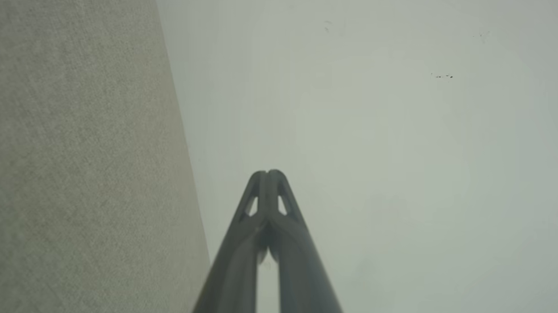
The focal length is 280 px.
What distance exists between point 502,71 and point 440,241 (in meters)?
0.52

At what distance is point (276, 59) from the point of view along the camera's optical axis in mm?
565

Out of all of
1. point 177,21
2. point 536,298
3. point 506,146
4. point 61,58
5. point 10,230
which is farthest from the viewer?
point 536,298

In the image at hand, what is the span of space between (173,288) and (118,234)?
14.8 centimetres

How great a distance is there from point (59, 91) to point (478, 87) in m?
0.70

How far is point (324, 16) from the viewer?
52.1 centimetres

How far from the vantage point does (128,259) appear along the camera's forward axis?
0.24m

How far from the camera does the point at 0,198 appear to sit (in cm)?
13.3

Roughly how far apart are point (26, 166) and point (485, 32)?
699 millimetres

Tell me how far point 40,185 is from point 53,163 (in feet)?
0.05

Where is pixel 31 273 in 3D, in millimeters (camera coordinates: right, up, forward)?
(-141, -67, 151)

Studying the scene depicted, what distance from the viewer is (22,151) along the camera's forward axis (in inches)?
5.66

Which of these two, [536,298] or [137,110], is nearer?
[137,110]

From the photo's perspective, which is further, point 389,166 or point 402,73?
point 389,166

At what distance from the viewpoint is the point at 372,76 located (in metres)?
0.58

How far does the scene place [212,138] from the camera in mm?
670

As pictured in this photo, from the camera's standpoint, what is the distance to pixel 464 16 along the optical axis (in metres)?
0.52

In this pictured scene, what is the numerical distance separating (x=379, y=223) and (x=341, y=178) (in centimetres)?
21.0

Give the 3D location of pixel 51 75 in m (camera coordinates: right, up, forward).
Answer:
(-0.135, 0.048, 0.160)

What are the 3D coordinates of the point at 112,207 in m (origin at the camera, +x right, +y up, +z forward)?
(-0.133, -0.041, 0.219)

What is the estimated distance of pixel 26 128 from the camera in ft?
0.48

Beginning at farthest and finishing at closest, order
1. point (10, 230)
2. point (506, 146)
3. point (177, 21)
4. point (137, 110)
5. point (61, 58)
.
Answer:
point (506, 146) > point (177, 21) > point (137, 110) > point (61, 58) > point (10, 230)

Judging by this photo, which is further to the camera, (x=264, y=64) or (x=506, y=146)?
(x=506, y=146)
